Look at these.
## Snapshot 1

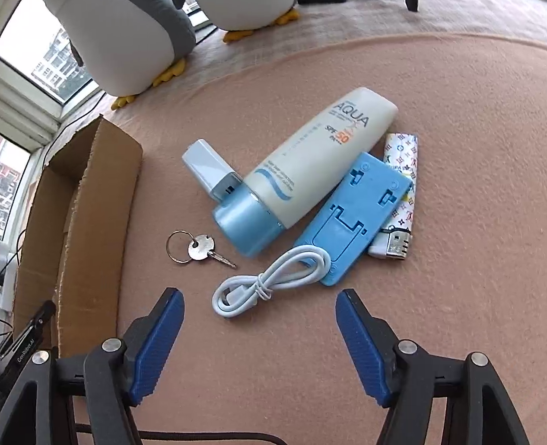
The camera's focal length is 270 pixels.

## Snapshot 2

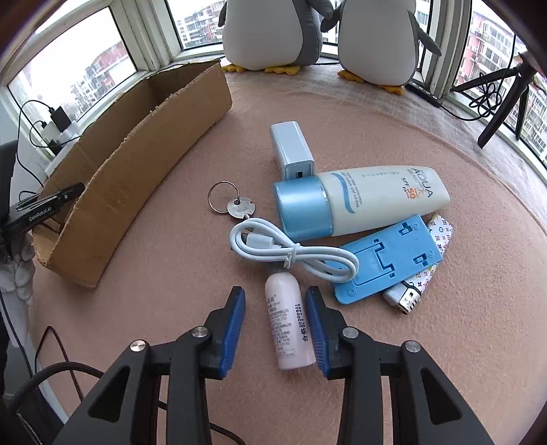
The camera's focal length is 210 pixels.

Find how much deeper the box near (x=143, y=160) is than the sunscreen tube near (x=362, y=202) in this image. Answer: 0.024 m.
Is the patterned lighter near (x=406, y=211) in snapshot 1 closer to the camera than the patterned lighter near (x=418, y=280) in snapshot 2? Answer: No.
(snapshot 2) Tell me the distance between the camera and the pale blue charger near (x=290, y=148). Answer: 0.133 m.
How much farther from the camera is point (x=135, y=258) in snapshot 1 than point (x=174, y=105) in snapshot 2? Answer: 0.075 m.
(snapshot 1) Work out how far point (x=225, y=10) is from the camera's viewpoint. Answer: 0.244 m.
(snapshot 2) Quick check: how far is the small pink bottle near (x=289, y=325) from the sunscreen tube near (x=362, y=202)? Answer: 0.082 m.
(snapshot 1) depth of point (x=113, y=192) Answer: 0.211 m.
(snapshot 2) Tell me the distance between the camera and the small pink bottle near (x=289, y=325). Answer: 0.102 m.
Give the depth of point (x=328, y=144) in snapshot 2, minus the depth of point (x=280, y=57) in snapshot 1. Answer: -0.064 m.
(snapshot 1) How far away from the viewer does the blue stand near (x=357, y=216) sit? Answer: 0.146 m.
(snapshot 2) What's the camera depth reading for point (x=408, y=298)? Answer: 0.108 m.
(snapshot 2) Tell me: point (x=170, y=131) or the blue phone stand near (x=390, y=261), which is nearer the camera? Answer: The blue phone stand near (x=390, y=261).
